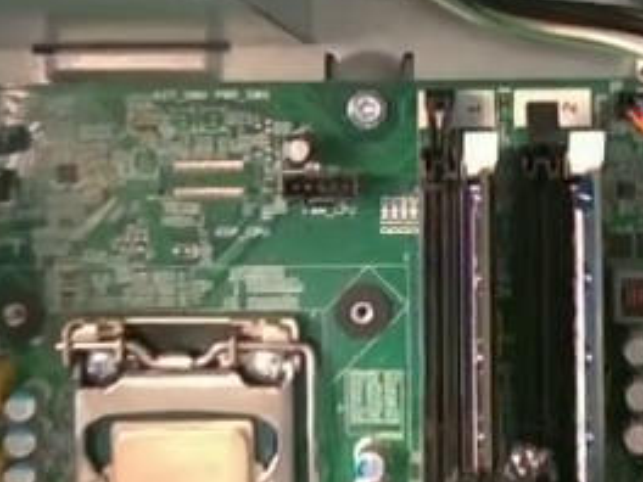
camera to the processor socket at x=183, y=475 distance pls
(A) 401 millimetres (B) 60 millimetres (C) 213 millimetres (D) 113 millimetres
Answer: C
Compare the depth of the spot at x=493, y=400 and the spot at x=54, y=10. Which is farther?
(A) the spot at x=493, y=400 (B) the spot at x=54, y=10
Answer: A
Checking: how far is the spot at x=225, y=144 from my camera right now?
(A) 211 millimetres (B) 138 millimetres
Answer: A
What's the length of the vector from the processor socket at x=183, y=475 to the spot at x=54, y=10?
(A) 101 millimetres (B) 157 millimetres
Answer: A
From the spot at x=74, y=310, how far is the spot at x=225, y=144?
(A) 48 millimetres (B) 85 millimetres
Answer: A
From the camera's point of view, is the spot at x=74, y=310 more than 470 millimetres away?
(A) Yes (B) No
Answer: B
camera to the spot at x=366, y=79 distance pls
(A) 425 millimetres (B) 213 millimetres (C) 850 millimetres
Answer: B
How far away from the viewer does the spot at x=66, y=344 sit?
(A) 214 millimetres (B) 125 millimetres
Answer: A
